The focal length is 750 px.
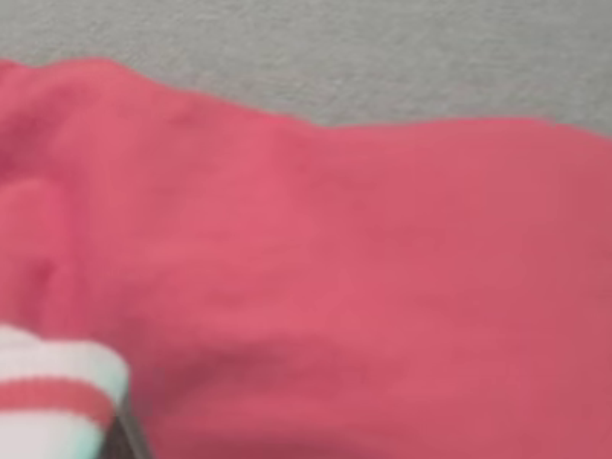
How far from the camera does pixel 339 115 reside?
19.0 cm

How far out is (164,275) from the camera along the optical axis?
0.351 ft

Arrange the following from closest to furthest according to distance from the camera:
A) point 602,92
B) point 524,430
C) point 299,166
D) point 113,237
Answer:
point 524,430 < point 113,237 < point 299,166 < point 602,92

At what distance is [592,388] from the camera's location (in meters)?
0.096

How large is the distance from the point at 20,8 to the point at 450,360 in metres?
0.227

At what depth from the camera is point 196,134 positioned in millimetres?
139

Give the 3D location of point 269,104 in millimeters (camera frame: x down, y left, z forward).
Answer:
(-30, 9, 195)

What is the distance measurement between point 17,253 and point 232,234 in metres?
0.033

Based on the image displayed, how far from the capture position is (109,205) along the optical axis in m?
0.119

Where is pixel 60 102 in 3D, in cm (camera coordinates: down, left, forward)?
(-2.4, 4.4, 13.8)

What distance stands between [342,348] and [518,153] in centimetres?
4.6

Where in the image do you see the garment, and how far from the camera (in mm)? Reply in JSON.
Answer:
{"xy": [434, 343], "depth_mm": 102}

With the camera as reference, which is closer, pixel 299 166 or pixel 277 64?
pixel 299 166

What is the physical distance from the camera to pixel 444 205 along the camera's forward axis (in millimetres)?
123

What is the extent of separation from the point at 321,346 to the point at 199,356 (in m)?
0.016

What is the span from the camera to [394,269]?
0.113m

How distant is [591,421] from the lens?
0.093m

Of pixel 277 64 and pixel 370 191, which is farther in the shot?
pixel 277 64
